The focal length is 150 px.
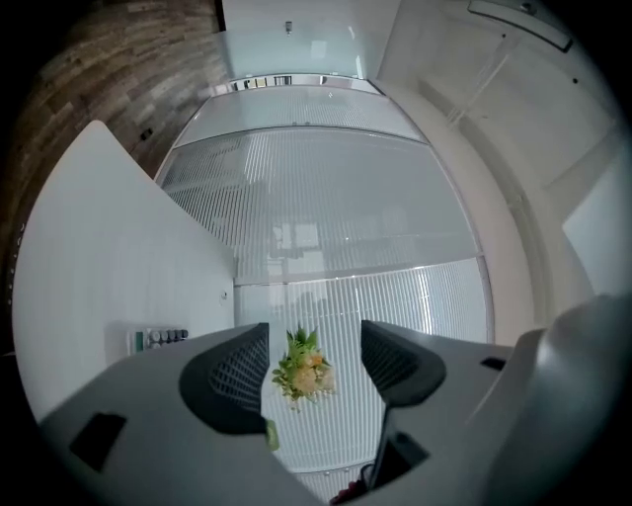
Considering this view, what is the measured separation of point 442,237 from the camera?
2.304 ft

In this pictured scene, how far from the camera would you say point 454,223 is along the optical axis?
738 millimetres

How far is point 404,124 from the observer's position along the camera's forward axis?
0.983m

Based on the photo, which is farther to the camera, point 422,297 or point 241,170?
point 241,170

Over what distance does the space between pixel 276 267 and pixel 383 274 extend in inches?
18.30

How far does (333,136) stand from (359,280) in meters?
0.904

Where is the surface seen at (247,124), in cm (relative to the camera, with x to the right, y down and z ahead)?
(-50.0, -92.4, 81.7)

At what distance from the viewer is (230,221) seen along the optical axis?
2.078 feet

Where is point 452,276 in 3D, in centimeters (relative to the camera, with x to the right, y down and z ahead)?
(74.2, 13.1, 64.4)

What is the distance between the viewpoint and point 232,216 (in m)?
0.640

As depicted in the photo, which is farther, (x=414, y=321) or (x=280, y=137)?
(x=280, y=137)

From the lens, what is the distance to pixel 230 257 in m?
0.570

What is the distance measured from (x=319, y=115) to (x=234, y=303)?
52.58 inches

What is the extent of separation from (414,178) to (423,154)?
356 millimetres

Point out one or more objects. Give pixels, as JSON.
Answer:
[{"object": "flowers", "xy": [301, 365]}, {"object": "calculator", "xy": [158, 340]}]

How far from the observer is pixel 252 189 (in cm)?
68.4

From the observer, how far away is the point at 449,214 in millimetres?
752

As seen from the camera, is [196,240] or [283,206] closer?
[196,240]
